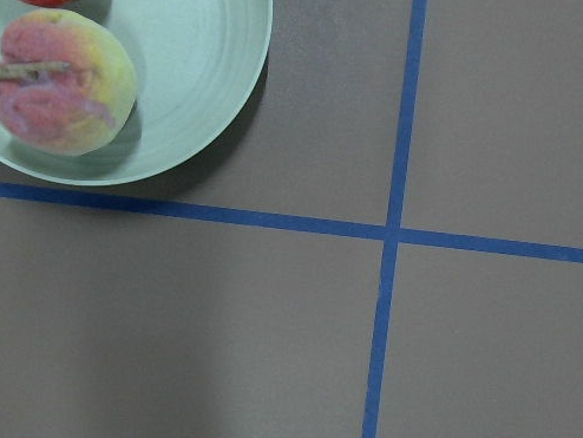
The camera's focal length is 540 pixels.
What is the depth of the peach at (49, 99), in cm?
30.7
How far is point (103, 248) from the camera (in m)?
0.376
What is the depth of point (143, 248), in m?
0.377
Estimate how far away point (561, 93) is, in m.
0.390
